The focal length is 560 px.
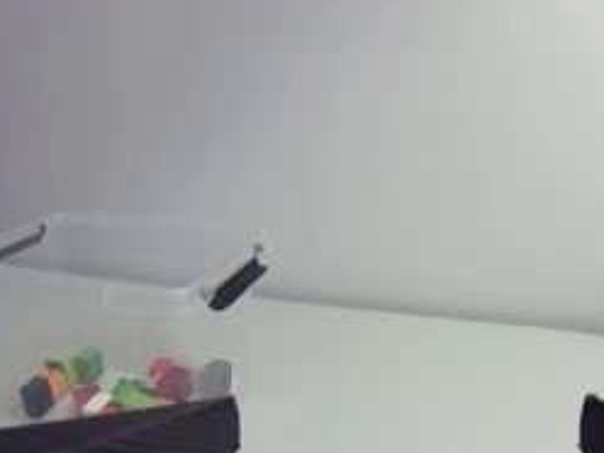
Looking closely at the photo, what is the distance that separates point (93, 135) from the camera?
87.9 cm

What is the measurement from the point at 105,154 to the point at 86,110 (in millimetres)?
83

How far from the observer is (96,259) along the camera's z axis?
60.5 centimetres

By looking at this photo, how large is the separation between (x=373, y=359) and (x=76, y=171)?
0.600 meters

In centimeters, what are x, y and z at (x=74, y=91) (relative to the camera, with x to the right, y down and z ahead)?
(-39.3, -22.9, 86.9)

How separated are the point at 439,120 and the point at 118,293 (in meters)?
0.496

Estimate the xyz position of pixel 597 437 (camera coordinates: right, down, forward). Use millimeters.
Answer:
(51, 37, 82)

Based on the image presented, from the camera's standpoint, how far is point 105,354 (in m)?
0.434

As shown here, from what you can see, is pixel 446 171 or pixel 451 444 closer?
pixel 451 444

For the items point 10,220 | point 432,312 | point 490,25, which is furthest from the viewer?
point 10,220

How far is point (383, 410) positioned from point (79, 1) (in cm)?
78.4

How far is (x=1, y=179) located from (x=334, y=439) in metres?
0.829

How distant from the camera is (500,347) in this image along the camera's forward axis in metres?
0.674

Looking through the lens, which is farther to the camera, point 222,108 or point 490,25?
point 222,108

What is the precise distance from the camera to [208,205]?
2.790ft

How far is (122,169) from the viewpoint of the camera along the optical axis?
0.878 metres

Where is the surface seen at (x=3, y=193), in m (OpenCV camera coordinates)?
(-0.587, -0.072, 0.969)

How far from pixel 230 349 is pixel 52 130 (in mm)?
616

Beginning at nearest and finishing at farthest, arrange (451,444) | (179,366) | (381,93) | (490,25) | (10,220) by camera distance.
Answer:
(179,366)
(451,444)
(490,25)
(381,93)
(10,220)

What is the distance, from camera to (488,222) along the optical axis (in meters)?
0.735

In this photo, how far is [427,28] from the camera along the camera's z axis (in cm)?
69.3

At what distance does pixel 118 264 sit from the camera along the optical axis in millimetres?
598
